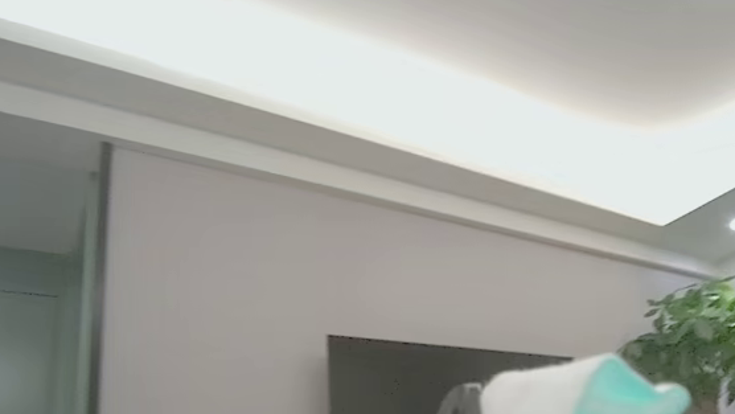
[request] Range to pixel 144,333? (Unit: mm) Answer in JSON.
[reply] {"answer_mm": 2070}
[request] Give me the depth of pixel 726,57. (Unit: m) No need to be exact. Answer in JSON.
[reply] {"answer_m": 2.53}
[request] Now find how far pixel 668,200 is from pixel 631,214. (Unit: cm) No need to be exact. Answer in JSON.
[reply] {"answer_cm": 28}
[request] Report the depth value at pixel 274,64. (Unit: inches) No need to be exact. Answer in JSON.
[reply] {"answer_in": 98}
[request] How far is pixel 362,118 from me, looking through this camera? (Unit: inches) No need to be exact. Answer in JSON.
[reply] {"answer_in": 102}
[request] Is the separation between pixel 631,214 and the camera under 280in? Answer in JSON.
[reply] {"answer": true}
